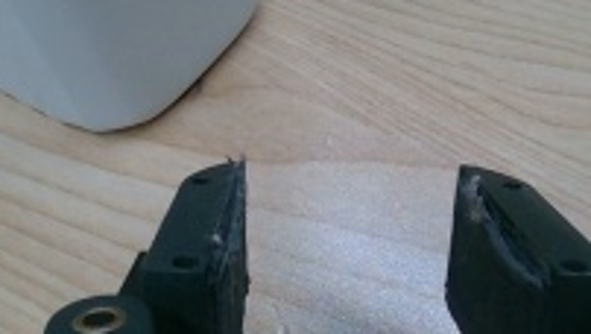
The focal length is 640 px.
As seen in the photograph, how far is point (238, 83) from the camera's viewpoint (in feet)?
0.556

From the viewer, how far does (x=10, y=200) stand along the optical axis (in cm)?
15.4

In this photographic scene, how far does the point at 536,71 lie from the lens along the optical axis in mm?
162

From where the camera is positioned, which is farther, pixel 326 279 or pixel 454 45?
pixel 454 45

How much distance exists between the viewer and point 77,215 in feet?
0.492

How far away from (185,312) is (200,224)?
14 millimetres

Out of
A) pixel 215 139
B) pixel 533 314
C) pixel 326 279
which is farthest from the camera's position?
pixel 215 139

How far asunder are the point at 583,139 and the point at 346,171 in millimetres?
56

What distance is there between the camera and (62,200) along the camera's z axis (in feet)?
0.500

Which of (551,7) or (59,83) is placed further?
(551,7)

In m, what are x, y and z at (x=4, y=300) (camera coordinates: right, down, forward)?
(-0.064, 0.029, 0.138)

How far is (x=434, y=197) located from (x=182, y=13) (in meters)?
0.072

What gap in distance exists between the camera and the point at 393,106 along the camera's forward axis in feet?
0.524

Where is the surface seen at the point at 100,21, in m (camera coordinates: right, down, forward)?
(-0.040, -0.030, 0.133)

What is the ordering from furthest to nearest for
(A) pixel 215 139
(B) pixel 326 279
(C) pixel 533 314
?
(A) pixel 215 139 → (B) pixel 326 279 → (C) pixel 533 314

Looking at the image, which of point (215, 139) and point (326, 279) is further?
point (215, 139)

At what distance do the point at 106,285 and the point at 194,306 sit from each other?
0.235ft

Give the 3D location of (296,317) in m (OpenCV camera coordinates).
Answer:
(0.000, 0.031, 0.130)

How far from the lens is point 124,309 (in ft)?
0.235

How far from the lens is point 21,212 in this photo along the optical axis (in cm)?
15.2

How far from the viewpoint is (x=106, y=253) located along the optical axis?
143 mm

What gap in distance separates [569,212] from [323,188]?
54 mm

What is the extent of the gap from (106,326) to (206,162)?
88mm
